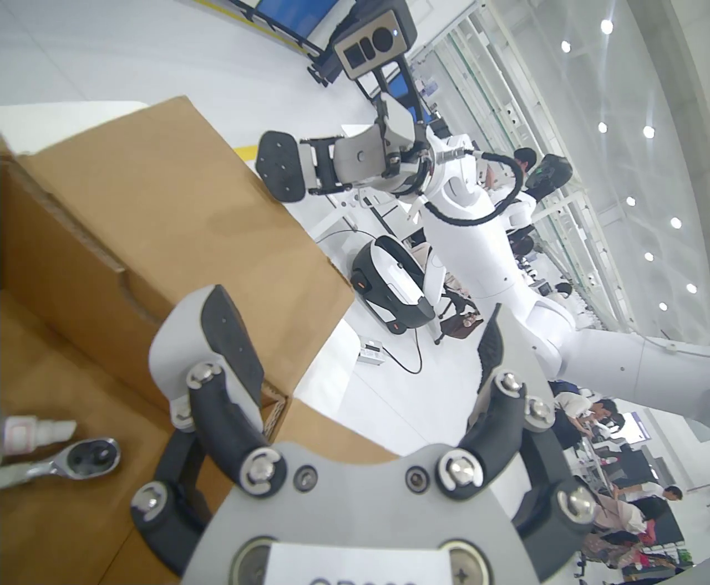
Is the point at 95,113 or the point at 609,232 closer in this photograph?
the point at 95,113

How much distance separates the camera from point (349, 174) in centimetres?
24.1

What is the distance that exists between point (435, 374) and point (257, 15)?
4.488 m

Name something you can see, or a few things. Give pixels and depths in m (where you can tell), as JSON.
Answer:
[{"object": "ratchet wrench", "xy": [84, 460], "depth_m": 0.195}, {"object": "white bottle", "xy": [33, 432]}]

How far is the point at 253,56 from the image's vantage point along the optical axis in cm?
243.5

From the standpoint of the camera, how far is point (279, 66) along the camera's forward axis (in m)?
2.868

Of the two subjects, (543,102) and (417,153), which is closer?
(417,153)

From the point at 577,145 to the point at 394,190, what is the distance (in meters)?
7.074

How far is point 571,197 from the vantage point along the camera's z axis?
5319 millimetres

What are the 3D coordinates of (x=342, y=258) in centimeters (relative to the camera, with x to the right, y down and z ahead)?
(-13.7, -25.2, 194.5)

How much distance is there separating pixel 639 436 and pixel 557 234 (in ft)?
13.728

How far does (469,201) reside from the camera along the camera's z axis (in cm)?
34.5

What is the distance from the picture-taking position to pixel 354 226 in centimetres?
235.0

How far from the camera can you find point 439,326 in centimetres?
270.0

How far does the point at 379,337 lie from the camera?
6.160ft

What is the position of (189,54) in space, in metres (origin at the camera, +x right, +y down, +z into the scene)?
(-1.174, -1.628, 1.670)

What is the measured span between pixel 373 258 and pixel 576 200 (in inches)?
235.00

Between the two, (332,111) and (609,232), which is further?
(609,232)
